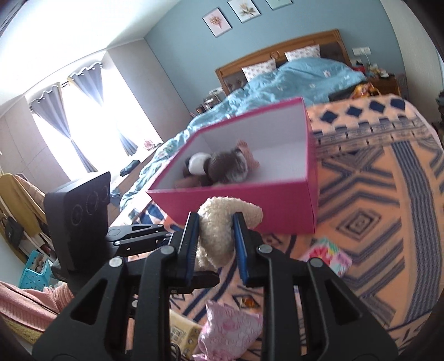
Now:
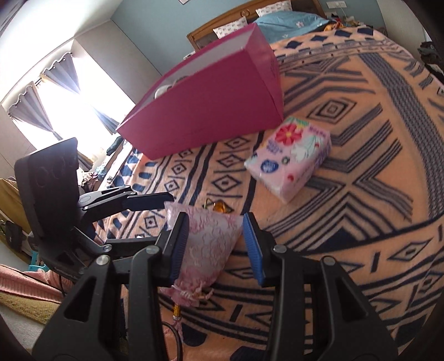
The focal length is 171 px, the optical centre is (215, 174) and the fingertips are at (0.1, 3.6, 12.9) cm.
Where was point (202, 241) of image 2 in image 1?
[237, 336]
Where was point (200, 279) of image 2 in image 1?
[231, 359]
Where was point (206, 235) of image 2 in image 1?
[241, 332]
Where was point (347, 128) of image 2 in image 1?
[367, 246]
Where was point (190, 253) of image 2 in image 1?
[226, 342]
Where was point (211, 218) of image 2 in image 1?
[246, 319]
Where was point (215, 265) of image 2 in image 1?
[243, 350]
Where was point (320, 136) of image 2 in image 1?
[344, 265]
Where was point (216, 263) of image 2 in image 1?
[244, 349]
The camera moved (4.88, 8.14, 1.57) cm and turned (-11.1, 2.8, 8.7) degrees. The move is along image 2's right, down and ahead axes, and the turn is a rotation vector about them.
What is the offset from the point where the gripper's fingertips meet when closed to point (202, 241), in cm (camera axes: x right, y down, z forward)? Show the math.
Same point in image 1: (237, 336)
Lens distortion: too large to triangulate
Depth ≈ 12.4 cm
Right of the camera ≈ -1.0 cm
Down from the camera ≈ 5.1 cm
Offset = (right, down, depth) − fingertips = (-1.0, 5.1, 12.4) − (0.1, 3.6, 12.9) = (-1.1, 1.5, -0.5) cm
Between the fingers? maybe
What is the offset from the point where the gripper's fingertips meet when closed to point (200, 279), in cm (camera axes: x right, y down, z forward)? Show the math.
Same point in image 1: (231, 359)
Lens distortion: too large to triangulate
Depth ≈ 11.6 cm
Right of the camera ≈ -1.1 cm
Down from the camera ≈ 8.3 cm
Offset = (right, down, depth) − fingertips = (-1.1, 8.3, 11.6) − (0.1, 3.6, 12.9) = (-1.2, 4.7, -1.3) cm
Between the fingers? no
